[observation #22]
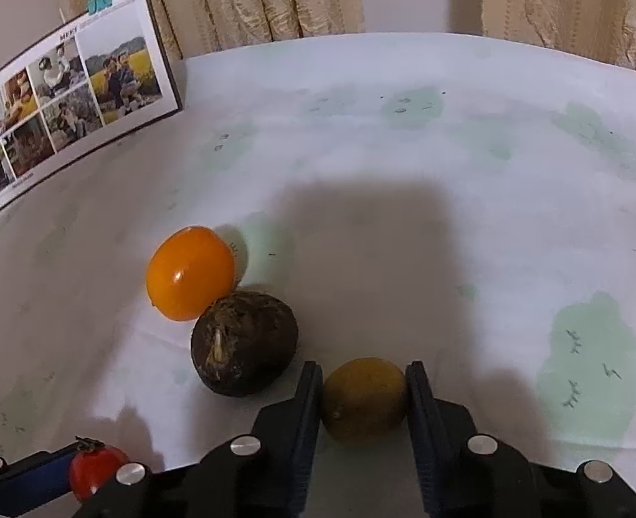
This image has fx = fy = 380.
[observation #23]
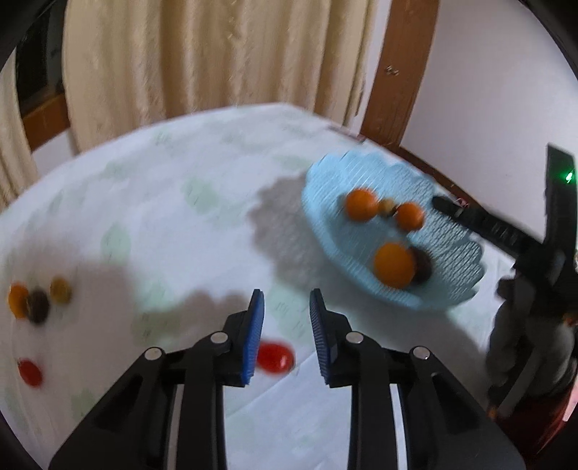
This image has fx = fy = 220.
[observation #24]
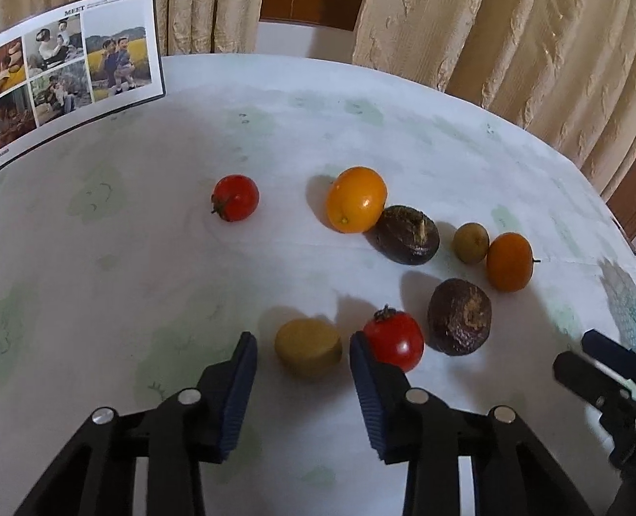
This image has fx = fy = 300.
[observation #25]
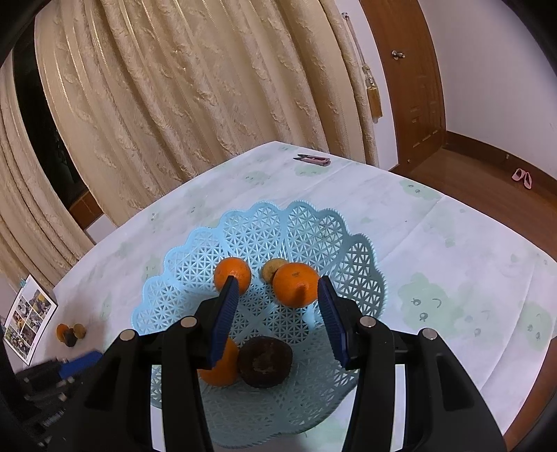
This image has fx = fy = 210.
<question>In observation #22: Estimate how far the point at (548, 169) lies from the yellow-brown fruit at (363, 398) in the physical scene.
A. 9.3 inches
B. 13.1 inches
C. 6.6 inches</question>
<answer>C</answer>
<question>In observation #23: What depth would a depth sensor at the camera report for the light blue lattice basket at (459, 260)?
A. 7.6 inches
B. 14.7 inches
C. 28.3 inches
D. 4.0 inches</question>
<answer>A</answer>
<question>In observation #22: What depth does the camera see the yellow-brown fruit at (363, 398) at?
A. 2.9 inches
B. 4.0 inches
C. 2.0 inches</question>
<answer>B</answer>
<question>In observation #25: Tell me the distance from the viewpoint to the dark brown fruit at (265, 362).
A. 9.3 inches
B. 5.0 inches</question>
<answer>B</answer>
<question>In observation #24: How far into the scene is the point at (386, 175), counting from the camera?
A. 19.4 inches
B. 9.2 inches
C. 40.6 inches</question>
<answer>B</answer>
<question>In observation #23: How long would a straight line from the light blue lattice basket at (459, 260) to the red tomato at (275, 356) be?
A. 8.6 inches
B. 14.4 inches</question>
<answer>A</answer>
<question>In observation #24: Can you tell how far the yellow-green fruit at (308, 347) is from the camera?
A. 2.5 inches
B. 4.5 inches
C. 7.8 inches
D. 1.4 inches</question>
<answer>B</answer>
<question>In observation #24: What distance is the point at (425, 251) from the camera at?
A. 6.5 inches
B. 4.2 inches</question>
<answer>A</answer>
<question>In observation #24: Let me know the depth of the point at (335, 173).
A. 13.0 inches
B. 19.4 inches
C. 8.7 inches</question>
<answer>C</answer>
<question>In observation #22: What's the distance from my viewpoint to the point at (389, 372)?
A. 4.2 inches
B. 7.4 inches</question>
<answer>A</answer>
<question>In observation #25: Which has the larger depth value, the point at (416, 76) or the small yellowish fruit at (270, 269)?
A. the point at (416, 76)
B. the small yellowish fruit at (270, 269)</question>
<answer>A</answer>
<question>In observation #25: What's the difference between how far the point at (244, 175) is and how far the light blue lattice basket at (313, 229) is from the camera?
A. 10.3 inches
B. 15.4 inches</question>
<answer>A</answer>
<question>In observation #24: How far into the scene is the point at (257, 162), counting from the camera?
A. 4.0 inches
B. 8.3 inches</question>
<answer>B</answer>
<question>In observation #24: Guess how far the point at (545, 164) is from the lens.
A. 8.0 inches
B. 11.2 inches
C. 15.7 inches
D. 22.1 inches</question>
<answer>C</answer>
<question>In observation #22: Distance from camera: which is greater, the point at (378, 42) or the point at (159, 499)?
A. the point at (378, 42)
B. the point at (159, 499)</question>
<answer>A</answer>
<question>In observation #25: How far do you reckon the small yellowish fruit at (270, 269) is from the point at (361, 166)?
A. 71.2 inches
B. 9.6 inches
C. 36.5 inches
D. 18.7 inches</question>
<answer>B</answer>
